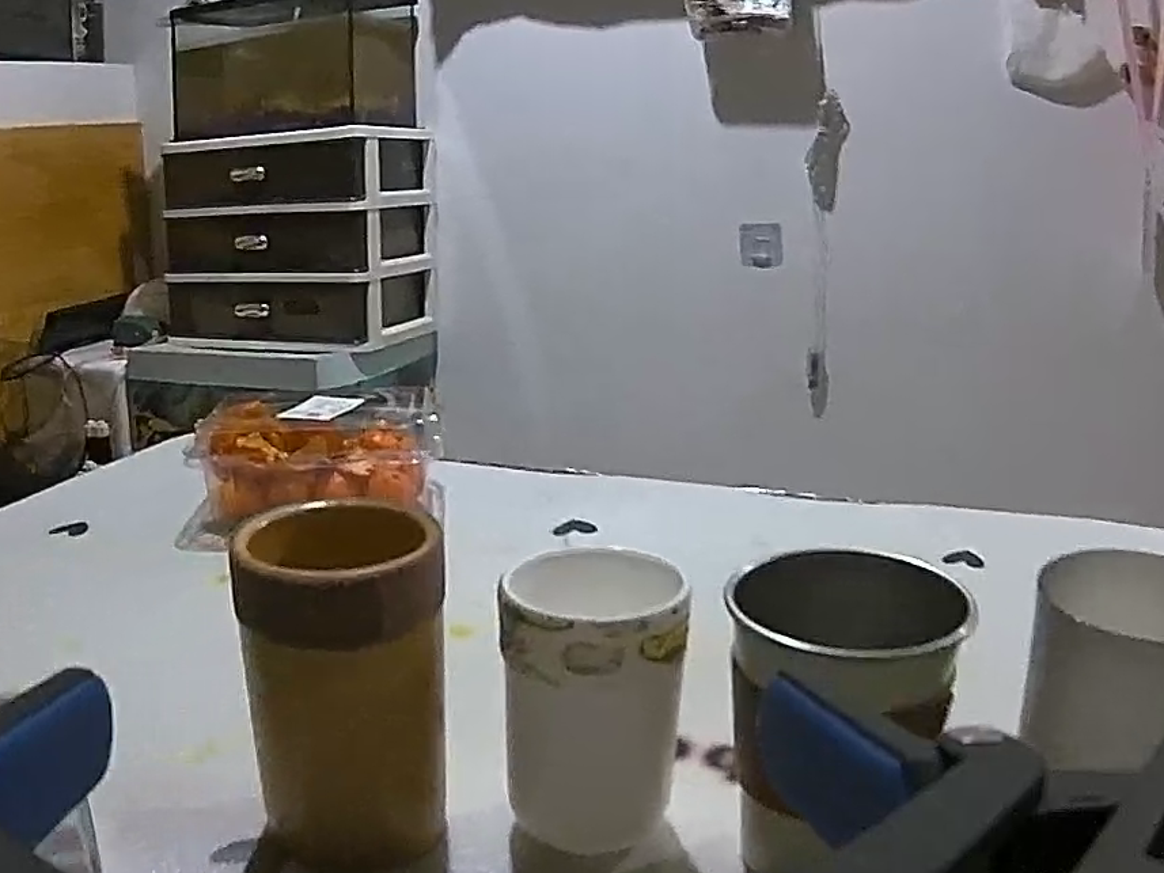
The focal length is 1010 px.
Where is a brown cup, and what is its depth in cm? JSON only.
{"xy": [336, 584], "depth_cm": 30.6}
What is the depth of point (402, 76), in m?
1.352
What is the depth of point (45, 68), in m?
1.449
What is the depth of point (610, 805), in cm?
32.9
